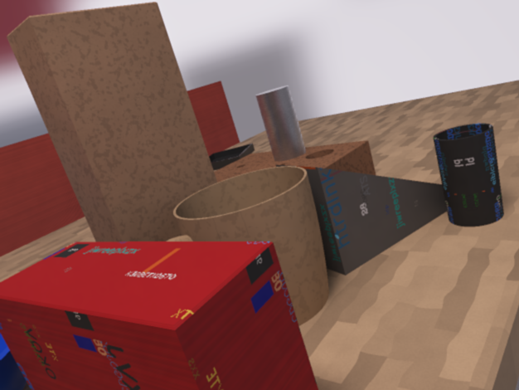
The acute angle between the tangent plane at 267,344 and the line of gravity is 0°.
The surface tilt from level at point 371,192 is 90°.
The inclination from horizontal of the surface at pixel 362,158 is 90°.
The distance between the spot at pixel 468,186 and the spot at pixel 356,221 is 72 mm.
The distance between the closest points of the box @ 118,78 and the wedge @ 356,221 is 40 mm.
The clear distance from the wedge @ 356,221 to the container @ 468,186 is 5 mm.
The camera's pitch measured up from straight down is 75°.
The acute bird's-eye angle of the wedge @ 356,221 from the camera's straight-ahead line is 63°.
